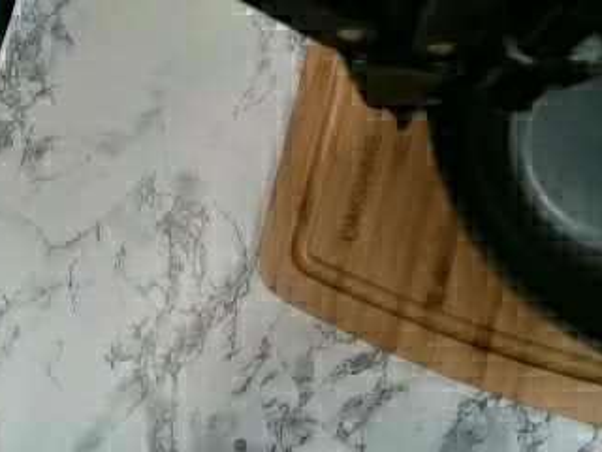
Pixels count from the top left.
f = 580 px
Tell me whether point (518, 226) is closer to the camera than point (89, 57). Yes or no?
Yes.
I want to know how far point (143, 398) is from the camera. Give it in cm.
29.5cm or so.
Depth-wise, point (452, 419) or point (125, 315): which comes first?
Point (452, 419) is the nearer one.
How much distance separates the camera from point (204, 34), in cm?
It's about 31.1cm away.
What distance is point (113, 119) from the camera at, in cm?
Its depth is about 32.0cm.
